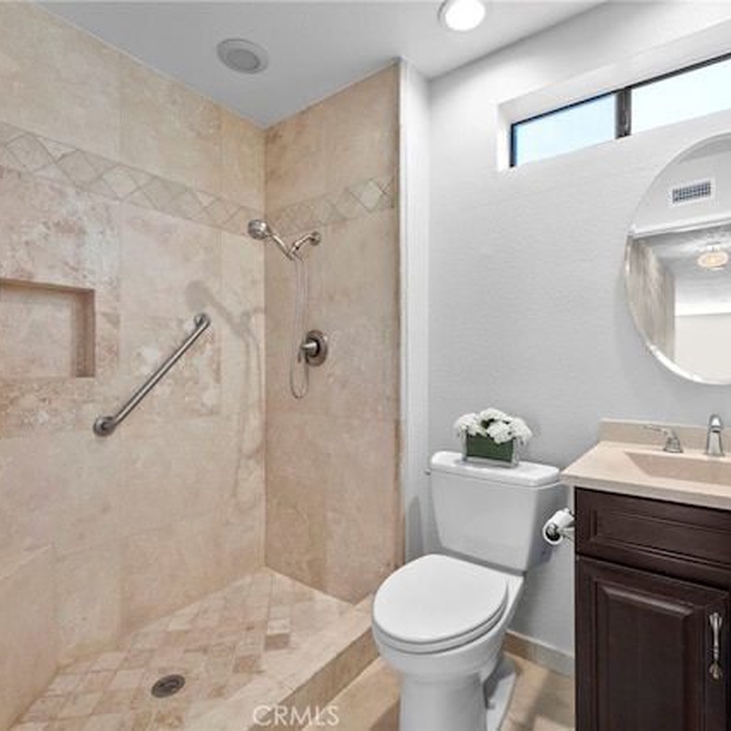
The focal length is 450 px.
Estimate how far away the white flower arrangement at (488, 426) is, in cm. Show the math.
Opposite edges: (456, 419), (532, 435)
Physical size: about 27.6 cm
Apparent size = sqrt((532 - 456)^2 + (435 - 419)^2) = 78 px
Distance from the camera = focal length * physical size / apparent size = 450 * 27.6 / 78 = 159.2 cm
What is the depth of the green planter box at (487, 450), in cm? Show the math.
Opposite edges: (462, 446), (517, 454)
Physical size: about 19.7 cm
Apparent size = sqrt((517 - 462)^2 + (454 - 446)^2) = 56 px
Distance from the camera = focal length * physical size / apparent size = 450 * 19.7 / 56 = 158.3 cm
